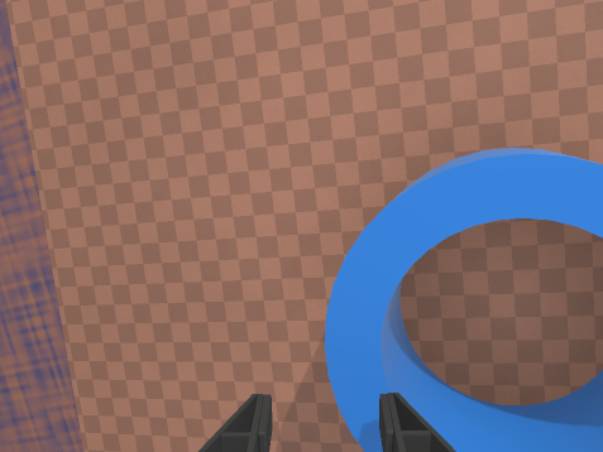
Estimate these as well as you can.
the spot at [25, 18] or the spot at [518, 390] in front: spot at [518, 390]
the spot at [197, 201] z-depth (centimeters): 22.3
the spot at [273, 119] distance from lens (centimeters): 20.8
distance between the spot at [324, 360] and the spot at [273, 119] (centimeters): 9.4
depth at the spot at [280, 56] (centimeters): 20.4
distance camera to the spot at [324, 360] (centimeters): 21.9
